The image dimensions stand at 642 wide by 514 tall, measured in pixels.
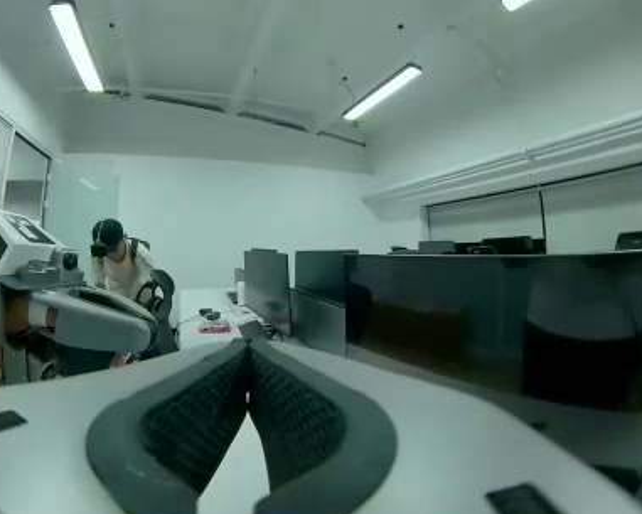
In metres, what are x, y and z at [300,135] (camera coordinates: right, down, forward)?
(-0.272, -2.033, 3.991)

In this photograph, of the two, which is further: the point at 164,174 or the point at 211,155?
the point at 211,155

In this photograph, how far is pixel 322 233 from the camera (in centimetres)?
401.3

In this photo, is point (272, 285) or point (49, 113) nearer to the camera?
point (272, 285)

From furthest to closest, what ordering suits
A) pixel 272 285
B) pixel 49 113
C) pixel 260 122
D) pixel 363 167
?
pixel 363 167 > pixel 260 122 > pixel 49 113 > pixel 272 285

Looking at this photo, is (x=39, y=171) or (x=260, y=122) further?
(x=260, y=122)

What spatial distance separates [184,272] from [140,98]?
267.3 cm

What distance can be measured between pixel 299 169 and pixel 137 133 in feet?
8.264

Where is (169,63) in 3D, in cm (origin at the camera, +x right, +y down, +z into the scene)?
(-177.7, -242.5, 220.2)

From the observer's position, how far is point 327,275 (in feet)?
4.459

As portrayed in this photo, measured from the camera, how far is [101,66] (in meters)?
1.883

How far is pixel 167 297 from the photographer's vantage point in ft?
2.753

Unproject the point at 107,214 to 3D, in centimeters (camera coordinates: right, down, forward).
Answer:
(-259.3, -44.7, 236.1)

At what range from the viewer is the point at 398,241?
15.058ft

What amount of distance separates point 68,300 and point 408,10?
10.648 ft

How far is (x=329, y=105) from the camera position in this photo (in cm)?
369.9

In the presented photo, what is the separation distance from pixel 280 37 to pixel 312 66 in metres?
0.643

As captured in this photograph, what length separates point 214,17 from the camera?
173.4cm

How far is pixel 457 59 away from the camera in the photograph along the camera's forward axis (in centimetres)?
257.2

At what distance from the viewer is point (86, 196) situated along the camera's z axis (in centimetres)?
220.6

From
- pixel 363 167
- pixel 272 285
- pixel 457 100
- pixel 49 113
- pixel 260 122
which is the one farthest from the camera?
pixel 363 167

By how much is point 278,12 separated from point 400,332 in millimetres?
2668

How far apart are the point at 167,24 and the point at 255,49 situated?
3.355 feet
